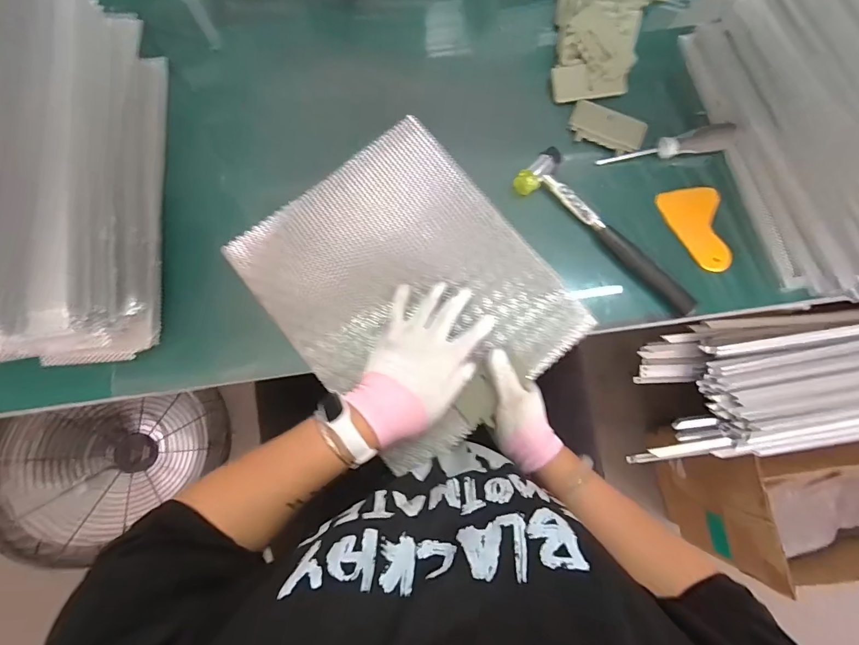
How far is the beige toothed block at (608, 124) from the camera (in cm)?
49.8
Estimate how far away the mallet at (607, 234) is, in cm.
47.3
